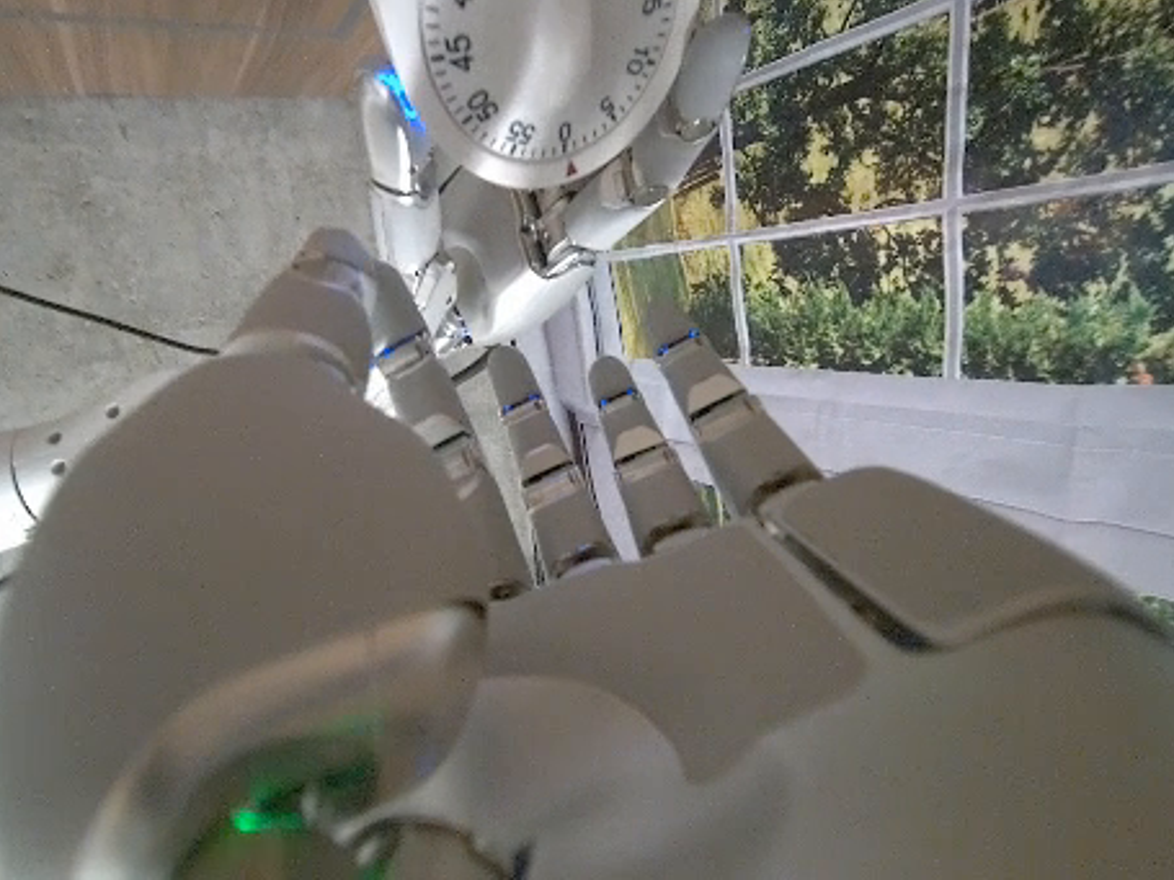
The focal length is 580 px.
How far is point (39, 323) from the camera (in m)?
0.72
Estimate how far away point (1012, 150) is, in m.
0.41
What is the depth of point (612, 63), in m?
0.14
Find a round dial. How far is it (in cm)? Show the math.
Location: (553, 37)
Edges: (424, 69), (674, 69)
Apparent size = 674 − 424 = 250 px
True size ≈ 6.2 cm
Distance = focal length × true size ÷ apparent size = 580 × 6.2 ÷ 250 = 14.4 cm
